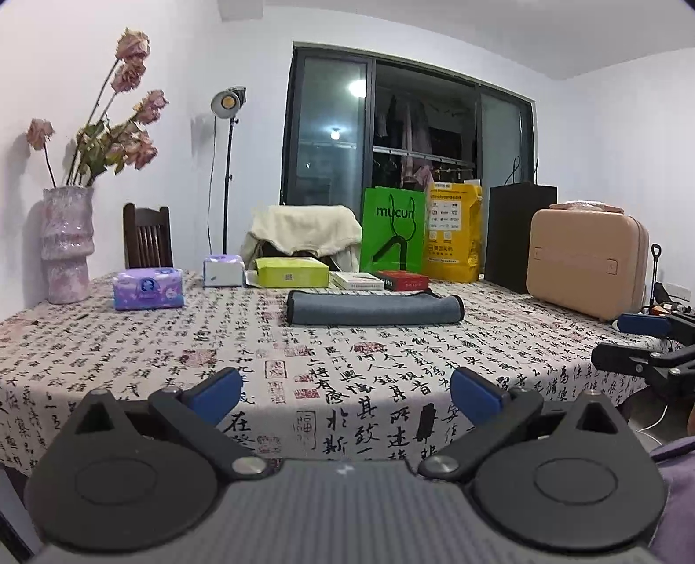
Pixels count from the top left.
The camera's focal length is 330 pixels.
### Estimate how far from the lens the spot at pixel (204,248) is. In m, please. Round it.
2.0

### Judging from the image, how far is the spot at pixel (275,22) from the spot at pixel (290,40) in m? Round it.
0.2

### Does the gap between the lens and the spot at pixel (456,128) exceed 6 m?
Nope.

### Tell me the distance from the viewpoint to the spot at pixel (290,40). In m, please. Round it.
2.0

